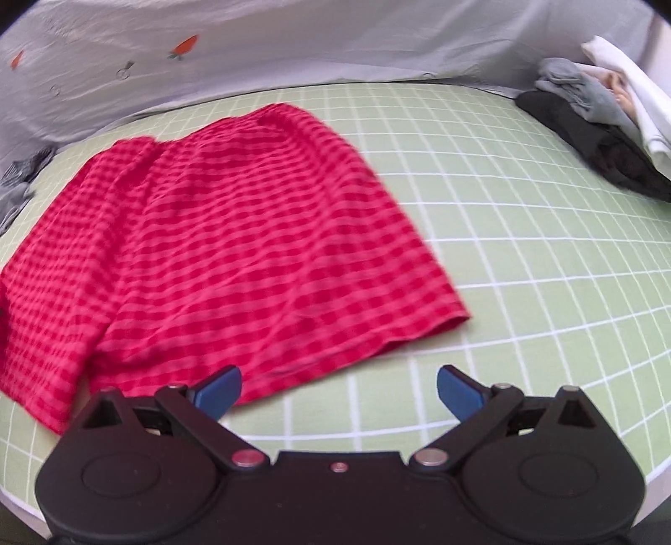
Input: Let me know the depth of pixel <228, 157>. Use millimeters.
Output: Around 302 millimeters
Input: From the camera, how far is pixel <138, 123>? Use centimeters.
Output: Around 45.2 centimeters
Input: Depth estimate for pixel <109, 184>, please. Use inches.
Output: Around 11.0 inches
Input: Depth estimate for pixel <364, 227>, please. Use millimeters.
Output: Around 234 millimeters
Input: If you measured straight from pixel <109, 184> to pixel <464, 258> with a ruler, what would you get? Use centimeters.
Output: Around 39.2 centimeters
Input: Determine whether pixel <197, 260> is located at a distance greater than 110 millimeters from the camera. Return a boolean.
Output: True
